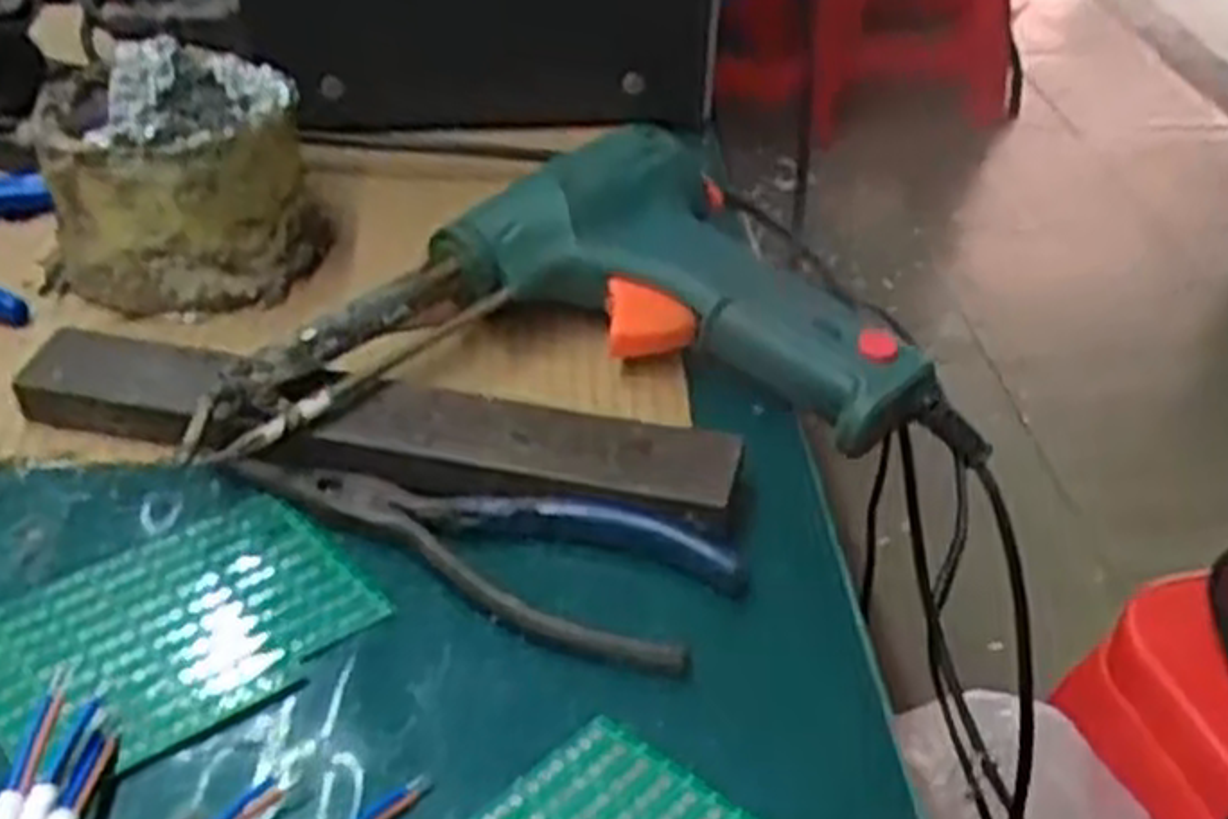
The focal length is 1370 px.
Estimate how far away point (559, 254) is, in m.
0.398
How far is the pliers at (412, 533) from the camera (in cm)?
36.7
